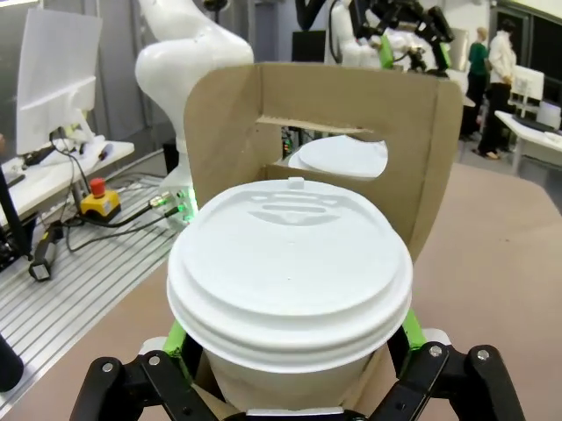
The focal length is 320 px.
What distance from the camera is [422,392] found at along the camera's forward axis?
7.4cm

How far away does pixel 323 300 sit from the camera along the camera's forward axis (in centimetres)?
8.0

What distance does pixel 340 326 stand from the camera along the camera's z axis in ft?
0.256

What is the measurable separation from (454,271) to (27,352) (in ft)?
2.138

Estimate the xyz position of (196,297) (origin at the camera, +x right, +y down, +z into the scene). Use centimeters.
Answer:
(-2.4, 2.2, 8.6)

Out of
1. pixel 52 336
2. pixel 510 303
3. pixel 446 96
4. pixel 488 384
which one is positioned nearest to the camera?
pixel 488 384

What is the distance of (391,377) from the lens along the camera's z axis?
235 millimetres

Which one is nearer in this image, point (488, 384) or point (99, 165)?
point (488, 384)

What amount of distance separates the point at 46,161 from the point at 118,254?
535 millimetres

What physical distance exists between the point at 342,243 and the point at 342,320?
0.027 m

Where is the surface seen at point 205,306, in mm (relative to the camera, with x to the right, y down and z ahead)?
(-20, 24, 84)

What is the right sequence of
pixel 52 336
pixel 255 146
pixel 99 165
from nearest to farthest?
pixel 255 146 < pixel 52 336 < pixel 99 165

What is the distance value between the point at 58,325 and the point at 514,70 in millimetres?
5099

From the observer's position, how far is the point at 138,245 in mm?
646

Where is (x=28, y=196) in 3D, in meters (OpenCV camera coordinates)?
(-0.649, -0.057, 0.639)

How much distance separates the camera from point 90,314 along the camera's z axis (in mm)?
467

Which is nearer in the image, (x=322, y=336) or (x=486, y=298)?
(x=322, y=336)

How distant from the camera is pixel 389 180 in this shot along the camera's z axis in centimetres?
14.5

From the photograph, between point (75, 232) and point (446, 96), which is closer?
point (446, 96)

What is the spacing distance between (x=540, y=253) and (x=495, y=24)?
6.123 m

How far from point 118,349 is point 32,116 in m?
0.684

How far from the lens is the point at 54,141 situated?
894mm

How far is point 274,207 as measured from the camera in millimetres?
114
